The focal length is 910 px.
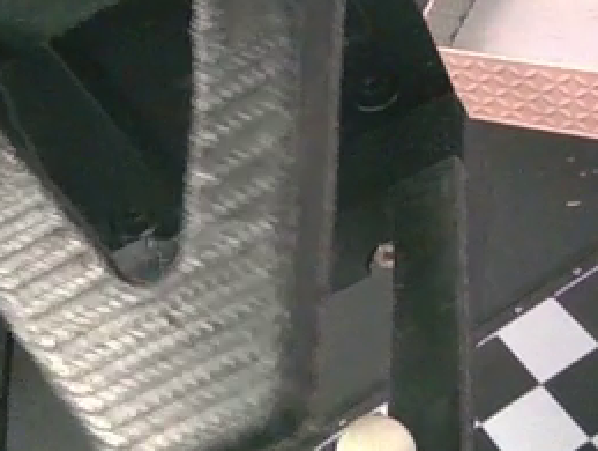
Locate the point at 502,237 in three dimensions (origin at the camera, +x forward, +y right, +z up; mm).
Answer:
(457, 103, -6)

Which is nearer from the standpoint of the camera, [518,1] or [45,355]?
[45,355]

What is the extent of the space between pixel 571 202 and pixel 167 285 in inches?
16.31

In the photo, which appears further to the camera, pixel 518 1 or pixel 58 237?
pixel 518 1

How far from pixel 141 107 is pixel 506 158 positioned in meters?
0.381

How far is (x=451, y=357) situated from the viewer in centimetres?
11.4

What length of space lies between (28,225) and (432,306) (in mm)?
59

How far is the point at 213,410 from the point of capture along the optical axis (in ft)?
0.221

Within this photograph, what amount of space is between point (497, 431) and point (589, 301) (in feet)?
0.246

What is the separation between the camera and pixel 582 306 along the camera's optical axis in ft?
1.323

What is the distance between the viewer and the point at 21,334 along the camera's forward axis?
76mm

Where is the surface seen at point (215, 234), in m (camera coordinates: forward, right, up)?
(0.072, -0.007, -0.001)

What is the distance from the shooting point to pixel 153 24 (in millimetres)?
124

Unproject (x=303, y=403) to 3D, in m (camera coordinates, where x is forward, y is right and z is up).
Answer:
(0.067, 0.000, -0.013)

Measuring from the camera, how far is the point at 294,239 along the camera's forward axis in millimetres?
71

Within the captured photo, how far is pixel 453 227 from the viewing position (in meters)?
0.128

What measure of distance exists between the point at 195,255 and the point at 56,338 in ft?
0.044

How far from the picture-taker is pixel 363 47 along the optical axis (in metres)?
0.137

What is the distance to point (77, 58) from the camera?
0.125 m
